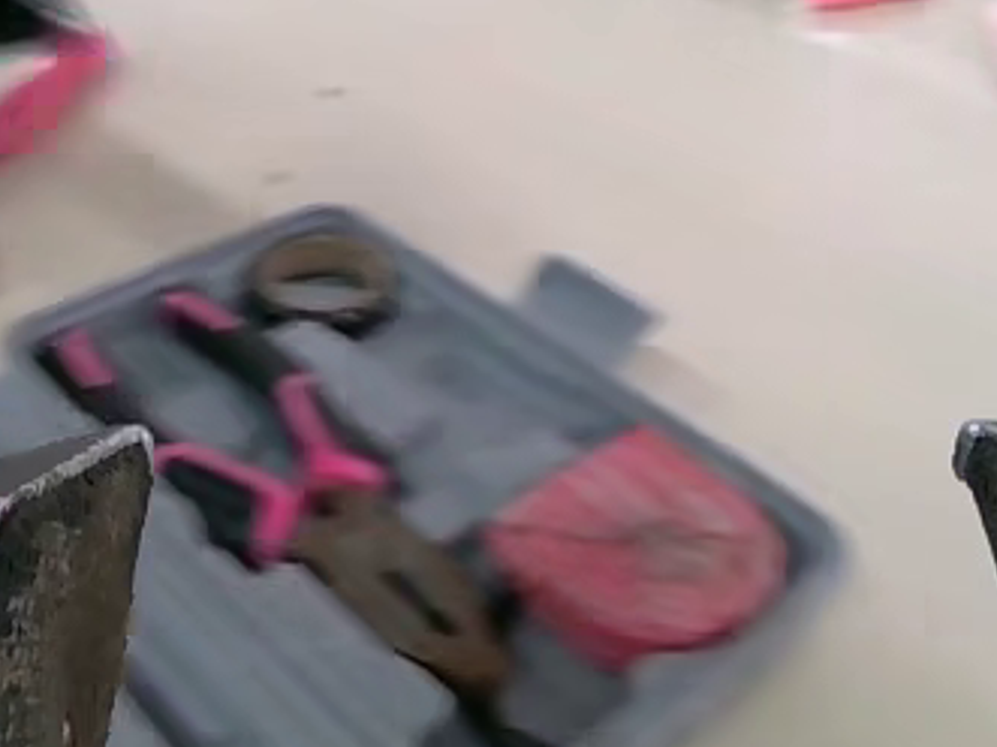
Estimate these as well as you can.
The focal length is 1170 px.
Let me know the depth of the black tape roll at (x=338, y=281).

14 inches

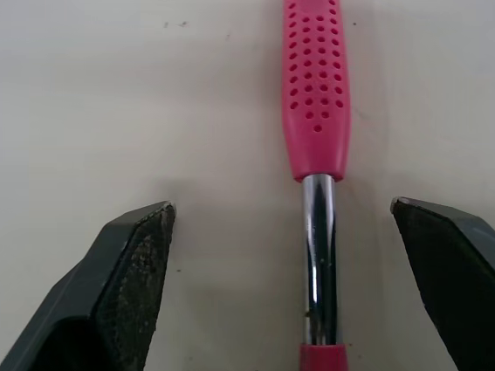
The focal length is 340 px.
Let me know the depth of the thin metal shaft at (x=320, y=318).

3 inches

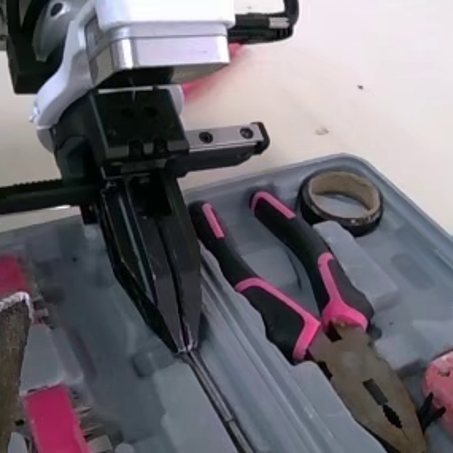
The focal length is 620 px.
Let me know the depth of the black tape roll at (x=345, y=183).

13 inches

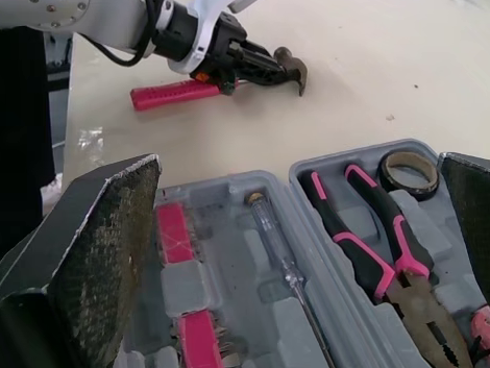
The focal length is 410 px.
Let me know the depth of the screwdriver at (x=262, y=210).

10 inches

